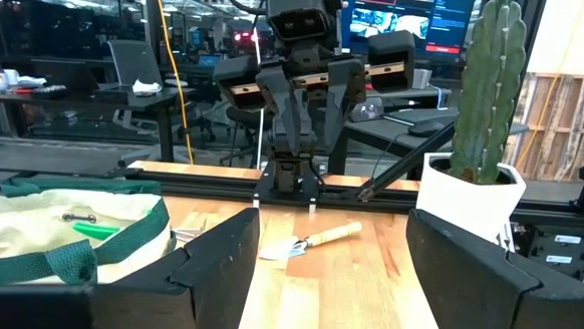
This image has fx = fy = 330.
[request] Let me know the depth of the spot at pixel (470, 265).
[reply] 7.0 cm
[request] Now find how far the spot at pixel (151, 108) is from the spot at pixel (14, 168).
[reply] 181.4 cm
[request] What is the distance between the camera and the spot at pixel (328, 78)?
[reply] 29.4 cm
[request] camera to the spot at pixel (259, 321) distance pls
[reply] 37.2 cm
